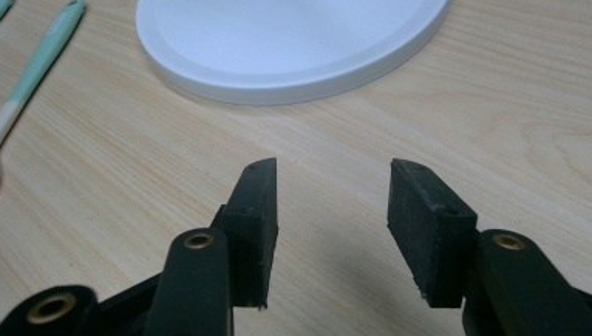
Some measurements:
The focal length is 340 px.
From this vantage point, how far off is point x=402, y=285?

Around 12.4 cm.

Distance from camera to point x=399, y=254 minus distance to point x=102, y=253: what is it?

Just about -2.1 cm.

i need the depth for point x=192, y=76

I'd estimate 18.4 cm.

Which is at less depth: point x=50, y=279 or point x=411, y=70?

It's point x=50, y=279.

